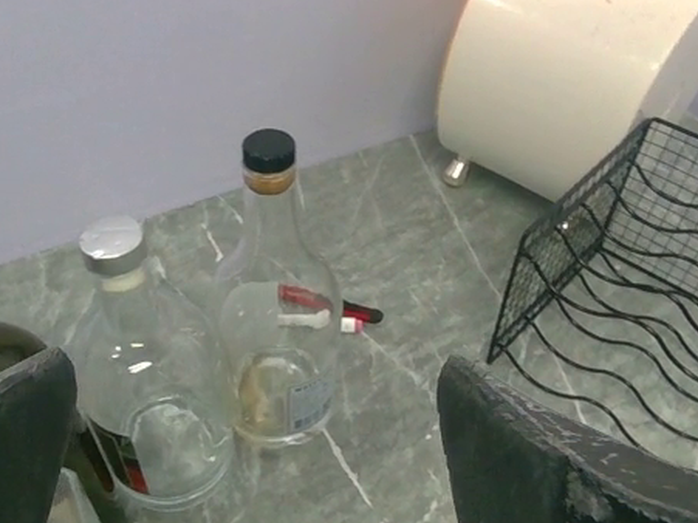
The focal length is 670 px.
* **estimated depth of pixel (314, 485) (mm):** 487
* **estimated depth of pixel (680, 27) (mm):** 517
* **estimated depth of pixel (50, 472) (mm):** 127
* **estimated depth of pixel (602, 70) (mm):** 543
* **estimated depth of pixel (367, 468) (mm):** 499
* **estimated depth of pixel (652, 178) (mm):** 763
